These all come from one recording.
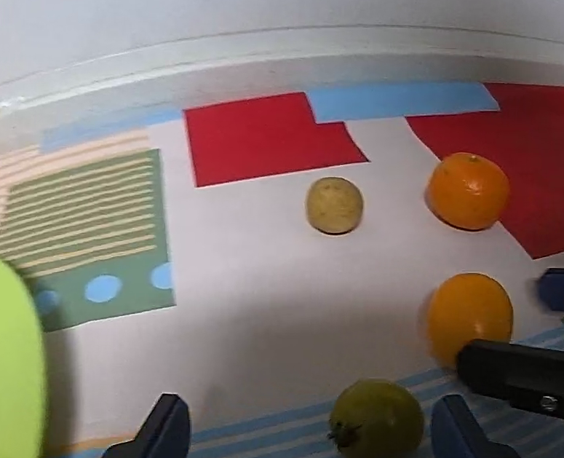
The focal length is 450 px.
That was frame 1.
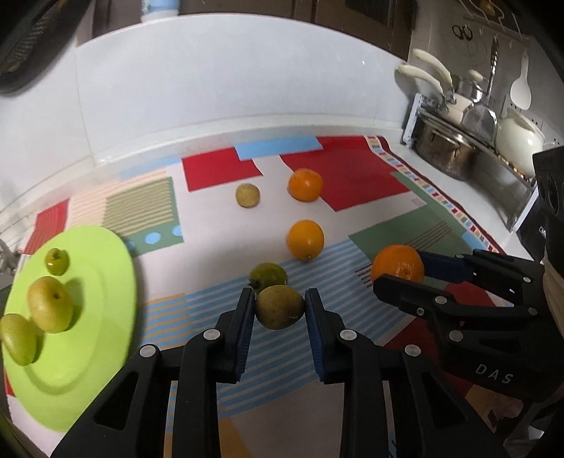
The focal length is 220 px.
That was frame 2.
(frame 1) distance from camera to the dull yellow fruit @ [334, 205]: 20.5 cm
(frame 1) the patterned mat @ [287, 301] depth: 18.4 cm
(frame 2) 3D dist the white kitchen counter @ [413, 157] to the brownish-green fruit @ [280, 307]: 55.4 cm
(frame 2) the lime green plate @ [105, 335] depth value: 11.2 cm
